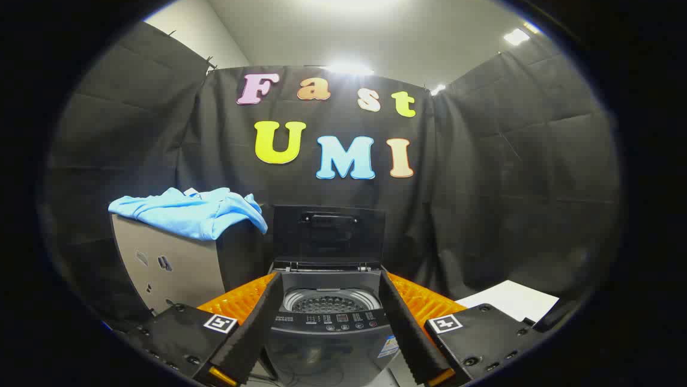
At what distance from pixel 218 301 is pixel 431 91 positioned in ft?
6.377

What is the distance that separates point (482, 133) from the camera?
0.897 meters

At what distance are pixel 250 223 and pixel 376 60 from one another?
234.5 centimetres

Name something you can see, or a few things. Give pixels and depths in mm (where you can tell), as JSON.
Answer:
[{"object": "washing machine", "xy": [329, 334], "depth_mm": 303}, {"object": "clothes", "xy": [192, 213], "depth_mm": 282}, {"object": "grey box", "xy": [169, 268]}]

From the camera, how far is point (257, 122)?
111.0 centimetres

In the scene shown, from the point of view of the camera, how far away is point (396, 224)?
4.012 ft

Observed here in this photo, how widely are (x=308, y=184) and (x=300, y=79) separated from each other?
0.901 m

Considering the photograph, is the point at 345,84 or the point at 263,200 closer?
the point at 263,200

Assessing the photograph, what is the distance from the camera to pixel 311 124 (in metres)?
1.185

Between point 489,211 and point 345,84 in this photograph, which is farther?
point 345,84

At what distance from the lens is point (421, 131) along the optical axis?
129.6cm

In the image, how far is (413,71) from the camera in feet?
5.876

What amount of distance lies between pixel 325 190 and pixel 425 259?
85.8 centimetres

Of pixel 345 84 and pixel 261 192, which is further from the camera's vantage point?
pixel 345 84

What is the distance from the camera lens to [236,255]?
14.79 inches

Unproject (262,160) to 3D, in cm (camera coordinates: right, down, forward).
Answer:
(-49.2, -23.3, 111.9)

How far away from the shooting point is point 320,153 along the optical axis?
46.51 inches

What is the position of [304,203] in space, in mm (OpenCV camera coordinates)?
(-232, 67, 1143)
